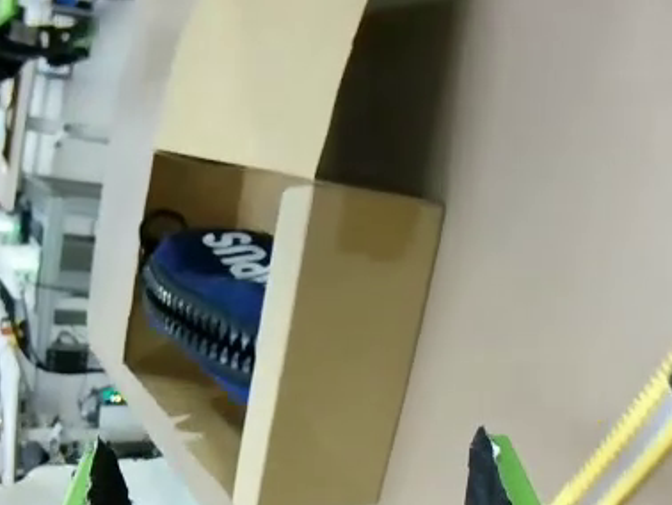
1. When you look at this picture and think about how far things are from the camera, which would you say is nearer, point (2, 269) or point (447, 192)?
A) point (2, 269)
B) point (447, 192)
B) point (447, 192)
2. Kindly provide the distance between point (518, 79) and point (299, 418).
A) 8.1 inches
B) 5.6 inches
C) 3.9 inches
A) 8.1 inches
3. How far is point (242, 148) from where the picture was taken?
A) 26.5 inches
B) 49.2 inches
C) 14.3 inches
C) 14.3 inches
